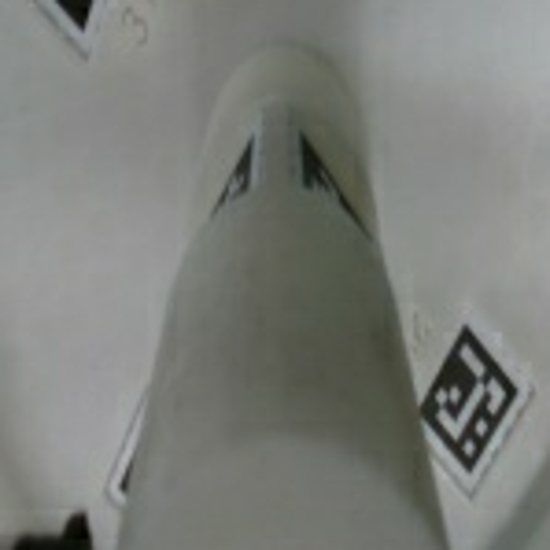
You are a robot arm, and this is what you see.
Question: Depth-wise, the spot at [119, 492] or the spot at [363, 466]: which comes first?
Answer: the spot at [363, 466]

